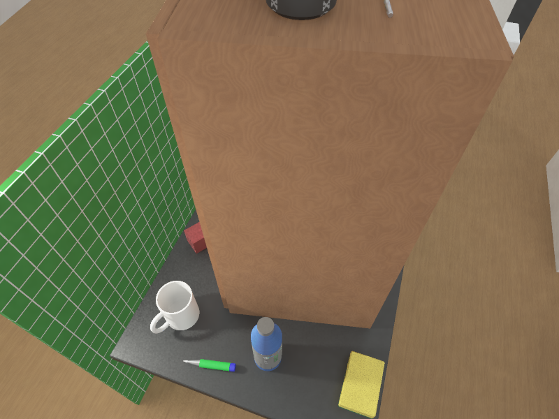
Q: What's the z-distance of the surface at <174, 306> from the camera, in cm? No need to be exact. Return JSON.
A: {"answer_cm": 89}
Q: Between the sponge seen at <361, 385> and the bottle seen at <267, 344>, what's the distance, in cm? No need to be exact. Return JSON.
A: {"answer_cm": 22}
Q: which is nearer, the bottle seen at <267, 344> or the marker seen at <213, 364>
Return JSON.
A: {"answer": "bottle"}
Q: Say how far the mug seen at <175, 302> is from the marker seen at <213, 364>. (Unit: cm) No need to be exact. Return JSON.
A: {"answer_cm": 18}
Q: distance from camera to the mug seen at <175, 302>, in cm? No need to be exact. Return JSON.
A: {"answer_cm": 90}
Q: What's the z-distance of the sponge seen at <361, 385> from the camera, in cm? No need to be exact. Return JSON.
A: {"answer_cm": 77}
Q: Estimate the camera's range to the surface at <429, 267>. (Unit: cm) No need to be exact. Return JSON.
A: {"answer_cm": 192}
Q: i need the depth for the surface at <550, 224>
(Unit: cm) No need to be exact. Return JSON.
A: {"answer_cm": 208}
